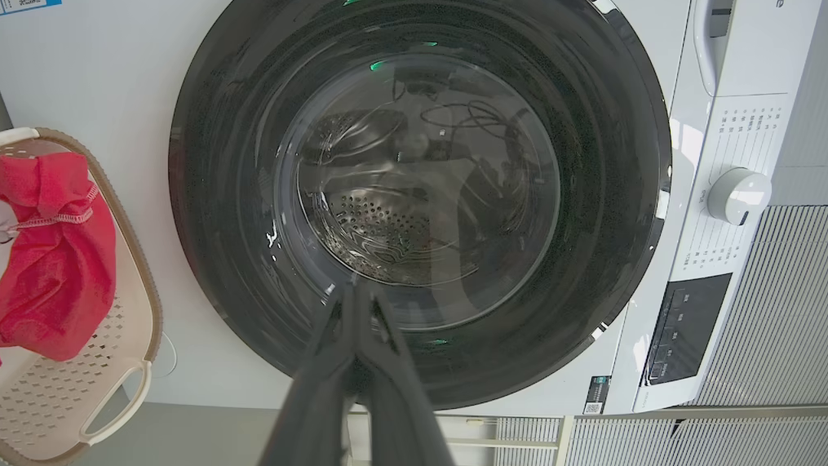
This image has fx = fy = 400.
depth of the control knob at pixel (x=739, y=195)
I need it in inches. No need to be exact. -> 14 inches from the camera.
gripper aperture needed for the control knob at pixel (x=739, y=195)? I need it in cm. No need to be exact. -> Probably around 5 centimeters.
